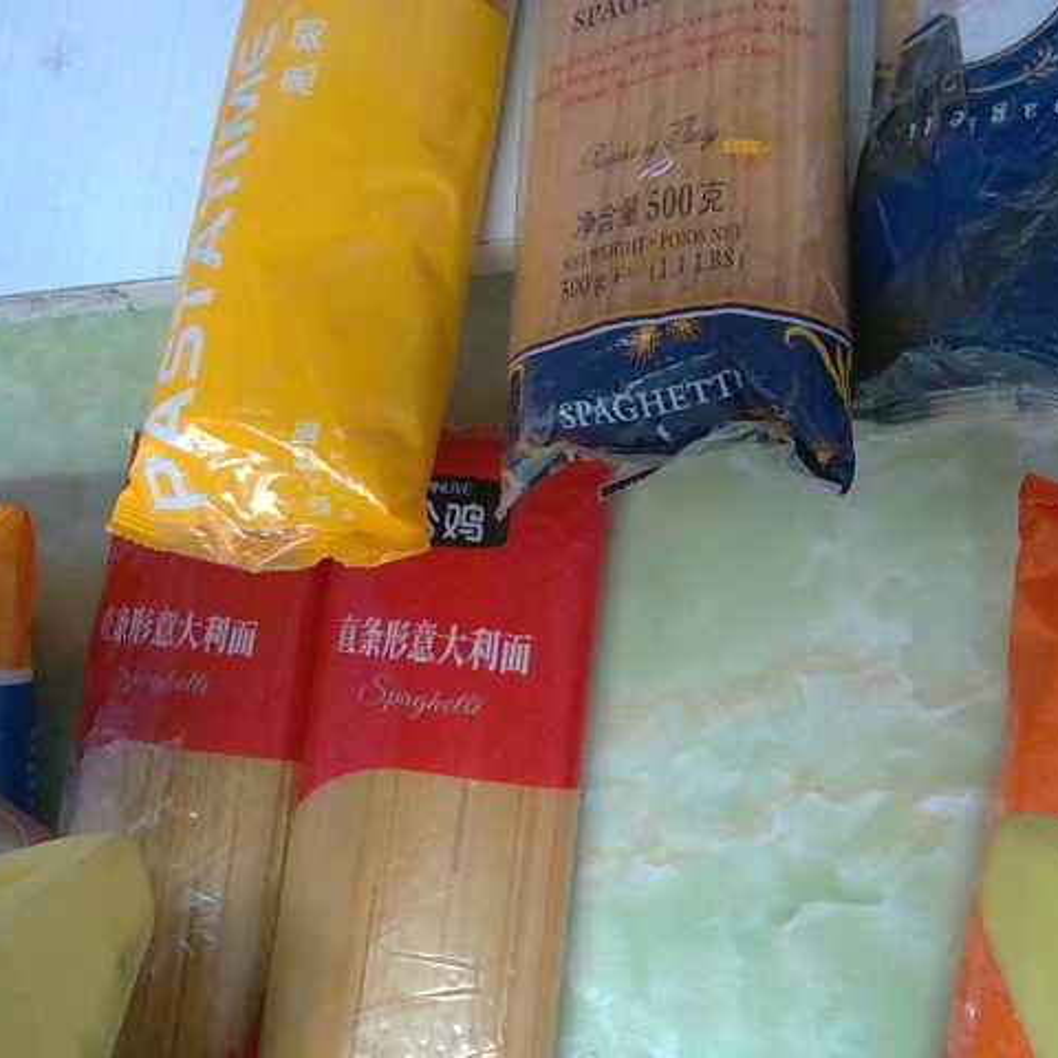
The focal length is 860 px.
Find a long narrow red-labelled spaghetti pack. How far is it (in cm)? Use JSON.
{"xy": [422, 926], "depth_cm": 23.2}
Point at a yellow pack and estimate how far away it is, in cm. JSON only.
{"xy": [285, 457], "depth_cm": 19.4}
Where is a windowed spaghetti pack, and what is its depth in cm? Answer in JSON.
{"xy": [682, 221], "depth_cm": 17.3}
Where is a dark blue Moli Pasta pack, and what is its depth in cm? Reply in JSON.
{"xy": [1034, 247], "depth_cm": 15.0}
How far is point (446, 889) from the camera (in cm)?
23.3
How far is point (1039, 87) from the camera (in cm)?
15.7
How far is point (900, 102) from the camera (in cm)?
17.6
